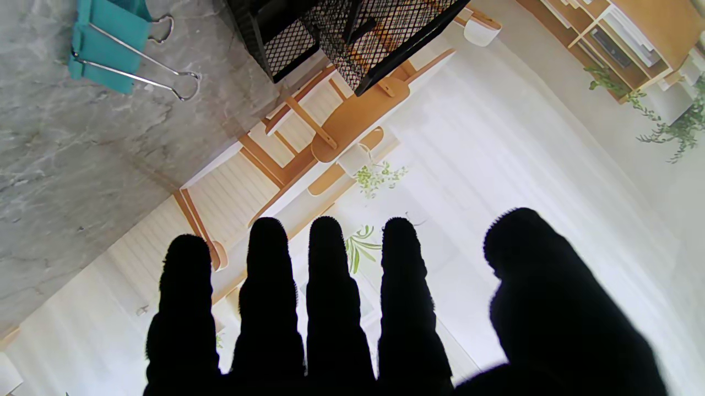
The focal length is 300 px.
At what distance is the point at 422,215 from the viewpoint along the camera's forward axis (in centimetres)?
44.0

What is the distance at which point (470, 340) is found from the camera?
0.42 meters

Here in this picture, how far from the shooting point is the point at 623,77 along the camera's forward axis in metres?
0.45

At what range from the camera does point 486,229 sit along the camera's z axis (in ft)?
1.42

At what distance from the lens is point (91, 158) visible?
240mm

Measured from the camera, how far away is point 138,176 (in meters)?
0.33

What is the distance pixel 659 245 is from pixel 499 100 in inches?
12.06

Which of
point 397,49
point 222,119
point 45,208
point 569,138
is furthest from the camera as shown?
point 569,138

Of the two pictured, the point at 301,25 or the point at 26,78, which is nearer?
the point at 26,78

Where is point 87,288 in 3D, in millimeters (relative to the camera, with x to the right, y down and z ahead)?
(-406, 139, 469)

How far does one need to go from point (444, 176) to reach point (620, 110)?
280 millimetres

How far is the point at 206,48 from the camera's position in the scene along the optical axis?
0.23 metres

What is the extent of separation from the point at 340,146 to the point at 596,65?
1.334 feet

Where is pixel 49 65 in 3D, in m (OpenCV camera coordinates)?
(-0.148, -0.068, 0.148)

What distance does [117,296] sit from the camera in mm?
467

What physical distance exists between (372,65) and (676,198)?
0.51 meters

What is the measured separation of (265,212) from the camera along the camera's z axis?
18.86 inches

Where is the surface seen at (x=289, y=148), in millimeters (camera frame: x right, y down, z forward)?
(-89, -82, 479)

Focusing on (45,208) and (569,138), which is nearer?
(45,208)

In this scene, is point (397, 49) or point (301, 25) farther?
point (301, 25)

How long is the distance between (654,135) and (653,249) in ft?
0.55

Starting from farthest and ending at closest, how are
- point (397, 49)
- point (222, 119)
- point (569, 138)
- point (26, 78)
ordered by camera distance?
point (569, 138) → point (222, 119) → point (397, 49) → point (26, 78)

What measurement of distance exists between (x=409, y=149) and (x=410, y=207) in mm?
87
